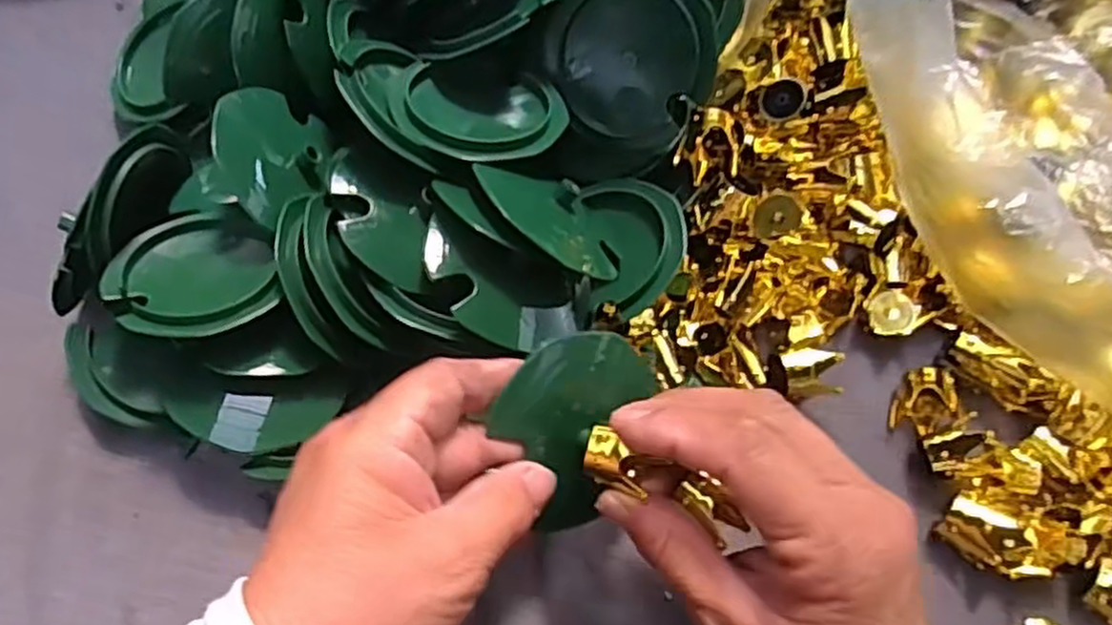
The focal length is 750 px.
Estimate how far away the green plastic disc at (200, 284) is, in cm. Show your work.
Opposite edges: (97, 286), (279, 285)
Actual size ~ 7.4 cm
Size in the image = sqrt((279 - 97)**2 + (286 - 285)**2) = 182 px
Distance from the camera = focal length * actual size / size in the image = 750 * 7.4 / 182 = 30.5 cm
